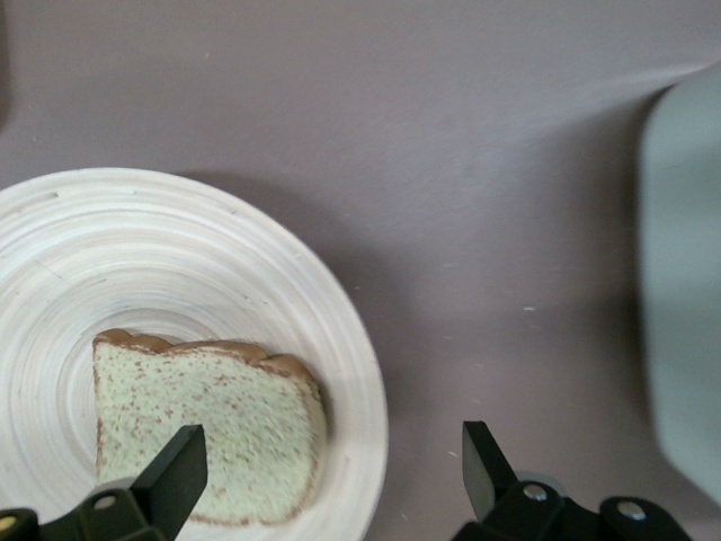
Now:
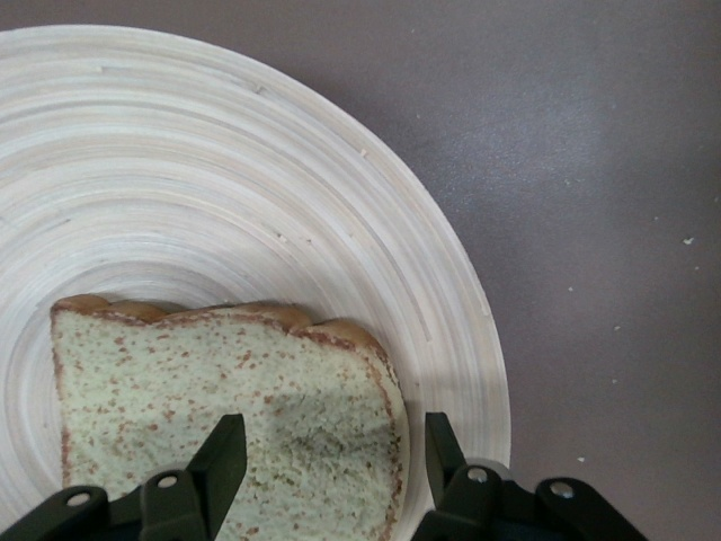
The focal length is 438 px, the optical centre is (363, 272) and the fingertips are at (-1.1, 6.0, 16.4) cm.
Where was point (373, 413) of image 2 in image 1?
[299, 418]
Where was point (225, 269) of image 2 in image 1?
[210, 317]
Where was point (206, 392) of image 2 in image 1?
[194, 400]
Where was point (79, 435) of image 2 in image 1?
[109, 424]
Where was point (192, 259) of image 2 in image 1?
[187, 309]
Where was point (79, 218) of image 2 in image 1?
[112, 278]
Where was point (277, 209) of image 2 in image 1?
[245, 281]
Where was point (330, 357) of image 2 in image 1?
[274, 382]
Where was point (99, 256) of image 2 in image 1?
[124, 303]
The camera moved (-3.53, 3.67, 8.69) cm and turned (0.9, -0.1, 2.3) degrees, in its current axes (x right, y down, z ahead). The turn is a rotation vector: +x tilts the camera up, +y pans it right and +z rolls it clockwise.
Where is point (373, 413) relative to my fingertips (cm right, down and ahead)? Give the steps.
Same point in image 1: (299, 418)
Lens distortion: small
Without the rotation = (299, 418) rotated by (-0.9, 0.1, -2.3) degrees = (306, 428)
Parallax in x = 306 − 373 = -67 px
Pixels from centre = 306 − 363 = -57 px
Depth = (focal length × move right − pixels from centre × move ahead) / parallax = (438 × (-3.53) − (-57) × 8.69) / (-67) = (-1546.14 − (-495.33)) / (-67) = -1050.81 / (-67) = 15.7 cm
Right of the camera = (x − centre x) × depth / focal length = (373 − 363) × 15.7 / 438 = 0.4 cm
Down from the camera = (y − centre y) × depth / focal length = (413 − 272) × 15.7 / 438 = 5.1 cm
From the fingertips = (right, down, depth) − fingertips = (0.4, 5.1, 15.7) − (-1.1, 6.0, 16.4) = (1.5, -0.9, -0.7) cm
Between the fingers? yes
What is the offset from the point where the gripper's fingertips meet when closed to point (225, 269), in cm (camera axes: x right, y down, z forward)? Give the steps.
Same point in image 1: (210, 317)
Lens distortion: small
Without the rotation = (210, 317) rotated by (-0.9, 0.1, -2.3) degrees = (213, 330)
Parallax in y = 330 − 269 = 61 px
Pixels from centre = 330 − 272 = 58 px
Depth = (focal length × move down − pixels from centre × move ahead) / parallax = (438 × 3.67 − 58 × 8.69) / 61 = (1607.46 − 504.02) / 61 = 1103.44 / 61 = 18.1 cm
Right of the camera = (x − centre x) × depth / focal length = (225 − 363) × 18.1 / 438 = -5.7 cm
Down from the camera = (y − centre y) × depth / focal length = (269 − 272) × 18.1 / 438 = -0.1 cm
From the fingertips = (right, down, depth) − fingertips = (-5.7, -0.1, 18.1) − (-1.1, 6.0, 16.4) = (-4.6, -6.1, 1.7) cm
Between the fingers? no
